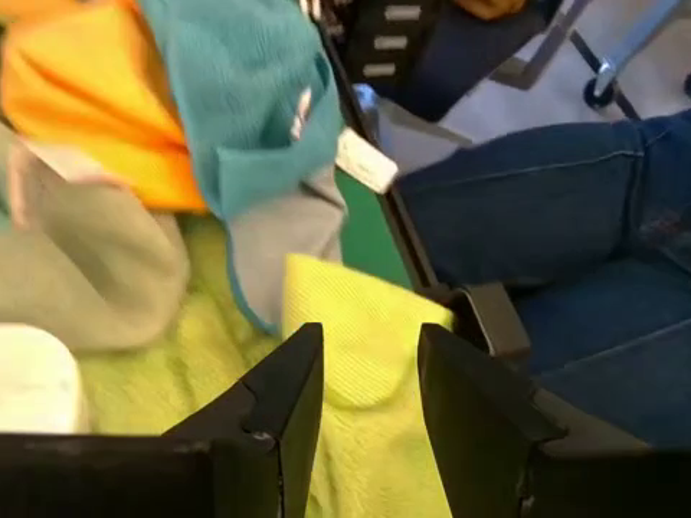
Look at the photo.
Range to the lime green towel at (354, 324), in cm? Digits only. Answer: 21.5
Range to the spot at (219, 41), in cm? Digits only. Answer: 24.0
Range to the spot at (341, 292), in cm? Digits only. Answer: 22.1
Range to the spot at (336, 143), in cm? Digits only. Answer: 28.5
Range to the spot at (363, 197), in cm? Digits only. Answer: 33.8
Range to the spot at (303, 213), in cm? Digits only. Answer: 27.9
